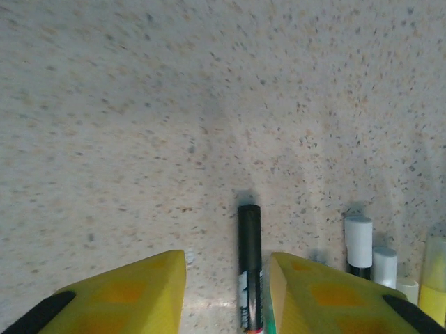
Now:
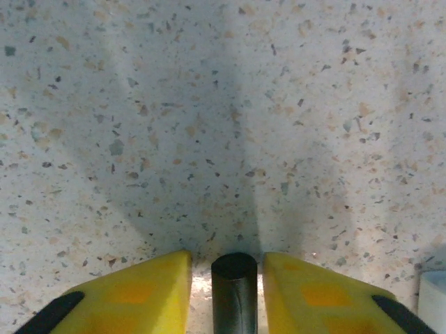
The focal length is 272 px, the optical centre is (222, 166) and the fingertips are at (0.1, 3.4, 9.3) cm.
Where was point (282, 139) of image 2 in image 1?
[270, 146]
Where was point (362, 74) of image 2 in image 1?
[306, 116]
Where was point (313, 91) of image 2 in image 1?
[283, 122]
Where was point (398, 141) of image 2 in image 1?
[326, 147]
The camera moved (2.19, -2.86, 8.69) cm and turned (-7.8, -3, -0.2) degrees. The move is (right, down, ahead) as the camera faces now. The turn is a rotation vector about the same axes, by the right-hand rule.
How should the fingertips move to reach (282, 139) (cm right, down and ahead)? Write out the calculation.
Match in image 1: (270, 146)
Lens distortion: small
Corrected for the turn = (270, 146) rotated by (7.8, 3, 0.2) degrees = (286, 108)
Shift in y = 108 - 139 = -31 px
Pixels from centre = 108 - 166 = -58 px
Depth = (focal length · move down - pixels from centre · move ahead) / shift = (272 · (-2.86) - (-58) · 8.69) / (-31) = (-777.92 - (-504.02)) / (-31) = -273.9 / (-31) = 8.8 cm
Right of the camera = (x - centre x) · depth / focal length = (282 - 222) · 8.8 / 272 = 1.9 cm
Down from the camera = (y - centre y) · depth / focal length = (139 - 166) · 8.8 / 272 = -0.9 cm
From the fingertips = (right, down, depth) - fingertips = (1.9, -0.9, 8.8) - (0.1, 3.4, 9.3) = (1.8, -4.3, -0.5) cm
If I closed now, would that point be between the fingertips? no
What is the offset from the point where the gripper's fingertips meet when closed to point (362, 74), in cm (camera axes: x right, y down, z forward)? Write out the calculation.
Match in image 1: (306, 116)
Lens distortion: small
Corrected for the turn = (306, 116) rotated by (7.8, 3, 0.2) degrees = (325, 76)
Shift in x = 325 - 362 = -37 px
Pixels from centre = 325 - 222 = 103 px
Depth = (focal length · move right - pixels from centre · move ahead) / shift = (272 · 2.19 - 103 · 8.69) / (-37) = (595.68 - 895.07) / (-37) = -299.39 / (-37) = 8.1 cm
Right of the camera = (x - centre x) · depth / focal length = (362 - 222) · 8.1 / 272 = 4.2 cm
Down from the camera = (y - centre y) · depth / focal length = (74 - 166) · 8.1 / 272 = -2.7 cm
From the fingertips = (right, down, depth) - fingertips = (4.2, -2.7, 8.1) - (0.1, 3.4, 9.3) = (4.1, -6.1, -1.2) cm
If I closed now, would that point be between the fingertips? no
